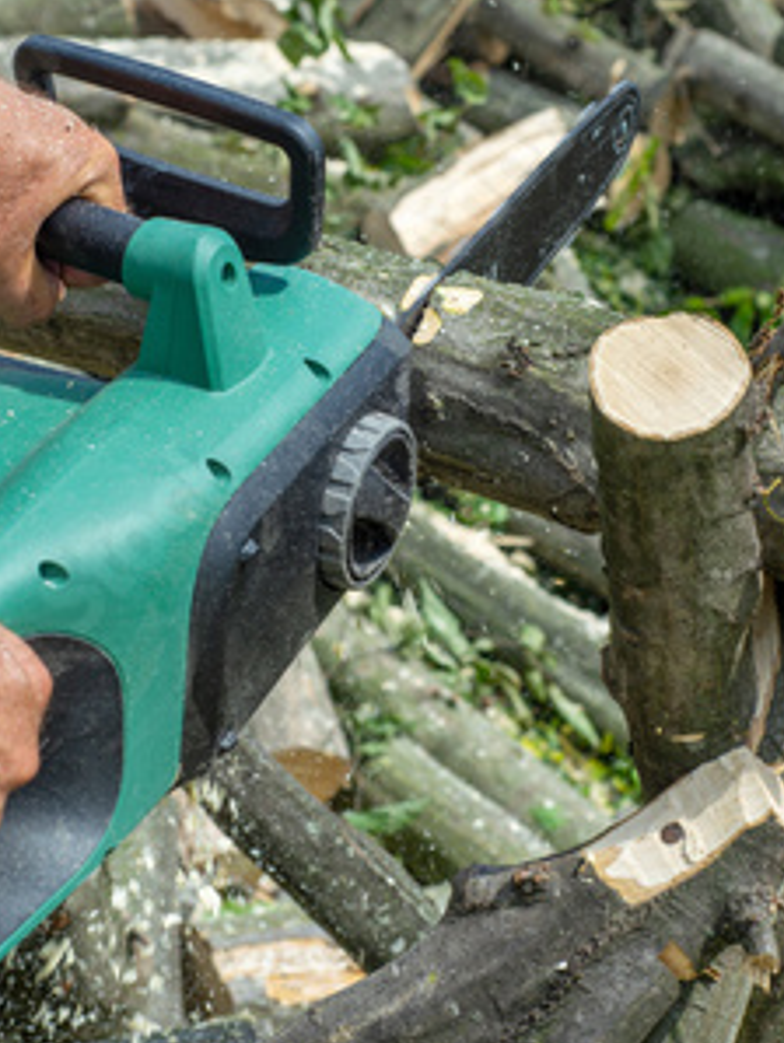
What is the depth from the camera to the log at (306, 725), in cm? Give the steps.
Opposite edges: (262, 705), (349, 786)
Actual size parallel to the image plane ≈ 20.7 cm
Size in pixels = √((349 - 262)² + (786 - 705)²) = 119 px
Focal length ≈ 1730 px
Distance = focal length · actual size / size in pixels = 1730 · 20.7 / 119 = 300.9 cm
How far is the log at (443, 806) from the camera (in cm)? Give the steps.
Opposite edges: (387, 742), (538, 858)
Actual size parallel to the image plane ≈ 33.4 cm
Size in pixels = √((538 - 387)² + (858 - 742)²) = 190 px
Distance = focal length · actual size / size in pixels = 1730 · 33.4 / 190 = 304.1 cm
